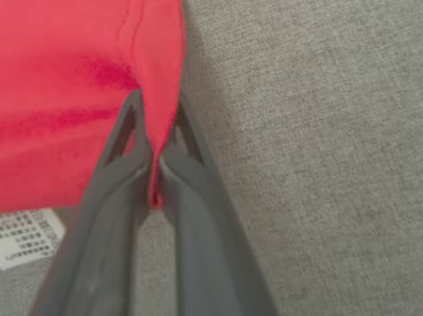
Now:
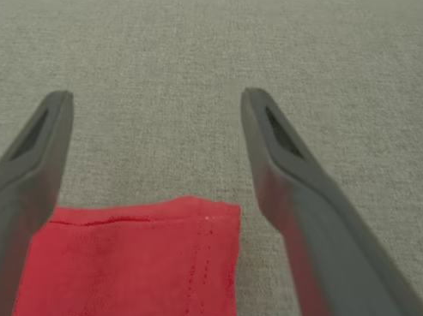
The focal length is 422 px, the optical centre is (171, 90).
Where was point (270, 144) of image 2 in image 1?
on the gripper
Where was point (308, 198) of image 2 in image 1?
on the gripper
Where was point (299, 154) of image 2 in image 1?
on the gripper
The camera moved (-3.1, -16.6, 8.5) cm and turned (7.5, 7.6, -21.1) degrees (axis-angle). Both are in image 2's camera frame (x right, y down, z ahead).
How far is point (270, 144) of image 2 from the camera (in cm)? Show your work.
In image 1: it moves with the camera, so can't triangulate
Estimated depth ≈ 9.1 cm
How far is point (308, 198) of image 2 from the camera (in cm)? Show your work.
In image 1: it moves with the camera, so can't triangulate
Estimated depth ≈ 7.7 cm
